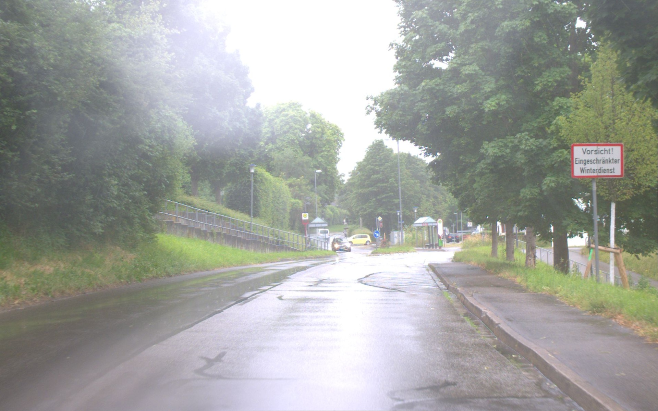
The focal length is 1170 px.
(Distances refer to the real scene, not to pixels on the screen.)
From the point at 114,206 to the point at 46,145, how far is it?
284 inches

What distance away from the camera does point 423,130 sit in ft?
108

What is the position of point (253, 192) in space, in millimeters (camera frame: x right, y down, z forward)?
(-4935, -551, 79317)

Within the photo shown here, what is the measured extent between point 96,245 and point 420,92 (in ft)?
31.4

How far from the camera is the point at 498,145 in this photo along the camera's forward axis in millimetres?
29147

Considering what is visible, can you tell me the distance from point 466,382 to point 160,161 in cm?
2237

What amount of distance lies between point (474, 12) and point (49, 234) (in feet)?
42.8

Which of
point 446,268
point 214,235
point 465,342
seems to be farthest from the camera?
point 214,235

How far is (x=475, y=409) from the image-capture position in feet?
27.7

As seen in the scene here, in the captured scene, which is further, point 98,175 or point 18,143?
point 98,175

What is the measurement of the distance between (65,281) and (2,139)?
2.69 metres

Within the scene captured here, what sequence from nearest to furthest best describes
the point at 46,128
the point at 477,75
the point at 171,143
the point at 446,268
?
the point at 46,128 → the point at 477,75 → the point at 171,143 → the point at 446,268

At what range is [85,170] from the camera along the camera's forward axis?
83.0 feet

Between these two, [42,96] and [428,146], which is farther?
[428,146]

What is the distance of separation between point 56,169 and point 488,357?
12019 mm

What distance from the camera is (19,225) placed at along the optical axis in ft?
79.1

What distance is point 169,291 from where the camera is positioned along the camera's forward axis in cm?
3023

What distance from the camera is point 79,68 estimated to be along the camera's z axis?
1978 centimetres

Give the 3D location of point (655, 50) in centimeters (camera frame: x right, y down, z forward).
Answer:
(378, -172, 1350)

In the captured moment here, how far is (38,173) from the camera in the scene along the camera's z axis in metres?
21.8

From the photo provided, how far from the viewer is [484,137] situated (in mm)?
31001

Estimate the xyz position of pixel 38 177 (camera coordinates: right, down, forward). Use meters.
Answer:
(-5.14, -0.43, 20.97)

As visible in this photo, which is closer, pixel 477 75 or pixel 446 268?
pixel 477 75
